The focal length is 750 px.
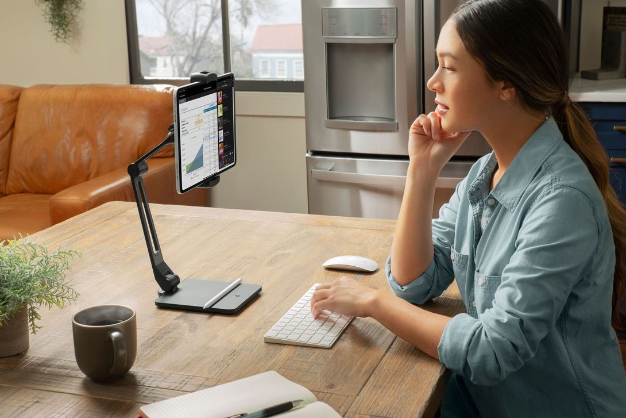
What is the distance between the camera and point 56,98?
368 cm

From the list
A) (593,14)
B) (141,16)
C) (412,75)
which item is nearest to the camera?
(412,75)

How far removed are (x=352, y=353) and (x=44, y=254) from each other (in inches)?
21.4

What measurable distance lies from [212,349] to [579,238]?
61 centimetres

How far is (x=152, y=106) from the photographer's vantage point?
354 centimetres

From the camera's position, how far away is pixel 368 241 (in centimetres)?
178

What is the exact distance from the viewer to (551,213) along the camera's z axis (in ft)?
3.78

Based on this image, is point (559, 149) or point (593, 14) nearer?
point (559, 149)

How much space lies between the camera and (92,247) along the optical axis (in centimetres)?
177

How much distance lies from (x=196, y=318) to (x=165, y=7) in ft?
10.1

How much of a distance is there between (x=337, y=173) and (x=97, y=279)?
67.3 inches

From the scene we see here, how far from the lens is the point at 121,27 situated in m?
4.10

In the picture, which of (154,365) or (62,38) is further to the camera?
(62,38)

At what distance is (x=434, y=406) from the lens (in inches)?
43.7

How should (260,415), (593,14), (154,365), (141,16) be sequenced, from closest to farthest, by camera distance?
(260,415), (154,365), (593,14), (141,16)

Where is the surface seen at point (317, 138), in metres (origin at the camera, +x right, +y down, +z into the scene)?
(0.02, -0.30, 3.19)

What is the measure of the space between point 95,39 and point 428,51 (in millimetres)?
2104

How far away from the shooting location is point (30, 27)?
167 inches

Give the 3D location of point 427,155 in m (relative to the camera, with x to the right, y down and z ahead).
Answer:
(0.22, -0.10, 1.47)

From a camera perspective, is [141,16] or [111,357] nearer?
[111,357]

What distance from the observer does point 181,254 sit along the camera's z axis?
1.71 meters

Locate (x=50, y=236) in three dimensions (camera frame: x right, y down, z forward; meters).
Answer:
(-0.64, 0.07, 1.84)

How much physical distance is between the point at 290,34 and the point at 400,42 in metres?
1.13
